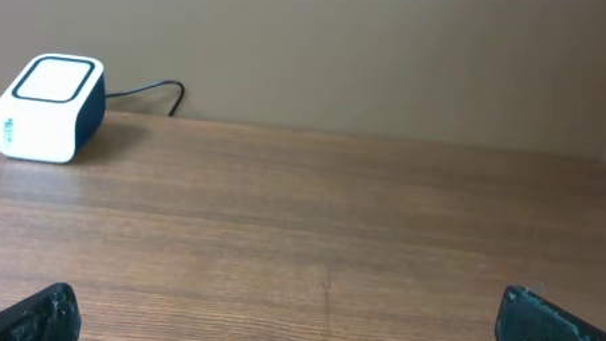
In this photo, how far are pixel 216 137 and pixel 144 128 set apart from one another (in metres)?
0.10

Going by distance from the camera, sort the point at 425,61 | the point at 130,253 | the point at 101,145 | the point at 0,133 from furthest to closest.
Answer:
the point at 425,61
the point at 101,145
the point at 0,133
the point at 130,253

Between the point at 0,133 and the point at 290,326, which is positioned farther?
the point at 0,133

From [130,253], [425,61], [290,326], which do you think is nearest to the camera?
[290,326]

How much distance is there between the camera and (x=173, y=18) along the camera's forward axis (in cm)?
56.0

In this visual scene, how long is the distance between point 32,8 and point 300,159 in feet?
1.33

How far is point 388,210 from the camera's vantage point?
48.3 cm

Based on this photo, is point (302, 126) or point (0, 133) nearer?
point (0, 133)

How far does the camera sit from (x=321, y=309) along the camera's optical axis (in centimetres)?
34.5

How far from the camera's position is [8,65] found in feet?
1.91

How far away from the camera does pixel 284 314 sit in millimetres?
334

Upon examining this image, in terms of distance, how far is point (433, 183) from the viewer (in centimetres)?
54.9

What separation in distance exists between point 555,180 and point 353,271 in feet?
1.24

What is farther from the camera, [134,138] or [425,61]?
[425,61]

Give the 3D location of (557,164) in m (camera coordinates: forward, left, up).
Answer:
(0.651, -0.374, 0.010)

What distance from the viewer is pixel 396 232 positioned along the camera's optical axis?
0.45 meters

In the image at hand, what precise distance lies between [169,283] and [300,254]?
11.7 cm

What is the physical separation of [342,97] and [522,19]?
0.26m

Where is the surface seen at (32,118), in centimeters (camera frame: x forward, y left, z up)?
(44.7, 28.7, 5.5)

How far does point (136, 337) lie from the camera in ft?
0.98

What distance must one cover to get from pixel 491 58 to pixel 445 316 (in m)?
0.39

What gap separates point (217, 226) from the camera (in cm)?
41.5

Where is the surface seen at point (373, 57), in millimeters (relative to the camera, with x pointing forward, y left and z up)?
(595, -96, 156)
